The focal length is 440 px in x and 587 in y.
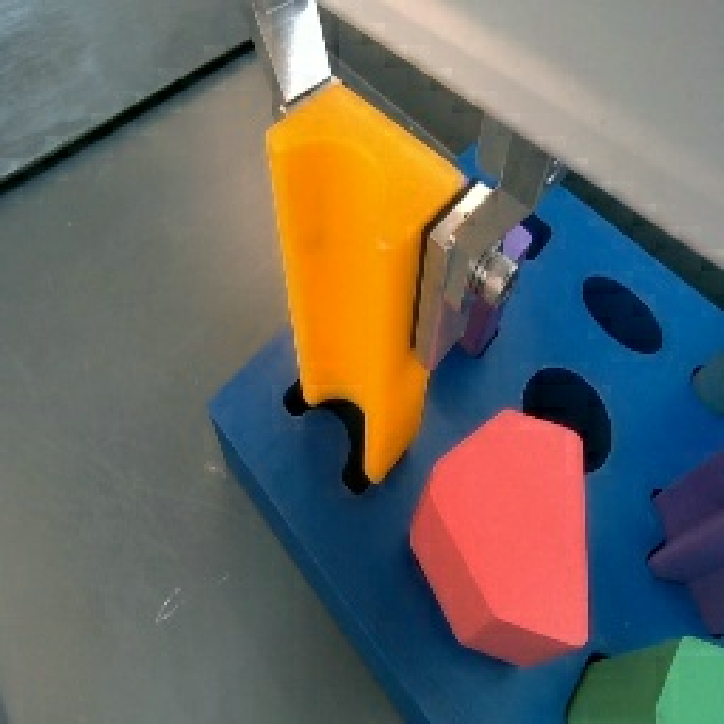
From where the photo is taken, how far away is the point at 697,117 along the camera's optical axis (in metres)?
0.06

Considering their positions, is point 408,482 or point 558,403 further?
point 558,403

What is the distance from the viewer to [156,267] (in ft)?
0.97

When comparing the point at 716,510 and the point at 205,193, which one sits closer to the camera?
the point at 716,510

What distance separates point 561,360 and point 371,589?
130mm

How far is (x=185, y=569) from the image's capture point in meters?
0.22

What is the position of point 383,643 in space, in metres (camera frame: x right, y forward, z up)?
(0.011, 0.166, -0.080)

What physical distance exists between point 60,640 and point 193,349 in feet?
0.43

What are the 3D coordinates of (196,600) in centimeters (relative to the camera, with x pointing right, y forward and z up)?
(-7.7, 21.4, -8.8)

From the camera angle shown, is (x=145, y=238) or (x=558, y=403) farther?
(x=145, y=238)

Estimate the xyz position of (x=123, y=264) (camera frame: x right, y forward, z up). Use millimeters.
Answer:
(-156, 297, 49)

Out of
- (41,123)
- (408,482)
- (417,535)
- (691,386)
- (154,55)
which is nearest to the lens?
(417,535)

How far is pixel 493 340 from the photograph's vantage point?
0.742 ft

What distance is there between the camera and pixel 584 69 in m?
0.06

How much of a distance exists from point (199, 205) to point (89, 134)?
0.352ft

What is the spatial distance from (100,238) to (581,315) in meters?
0.31

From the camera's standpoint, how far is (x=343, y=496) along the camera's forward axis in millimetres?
188

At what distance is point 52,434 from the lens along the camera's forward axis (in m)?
0.24

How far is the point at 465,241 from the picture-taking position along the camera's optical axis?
0.11 m

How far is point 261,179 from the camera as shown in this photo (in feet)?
1.11

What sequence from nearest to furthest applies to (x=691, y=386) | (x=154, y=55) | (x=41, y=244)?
1. (x=691, y=386)
2. (x=41, y=244)
3. (x=154, y=55)

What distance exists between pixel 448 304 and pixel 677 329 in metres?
0.19

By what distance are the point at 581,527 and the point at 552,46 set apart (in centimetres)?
11.0
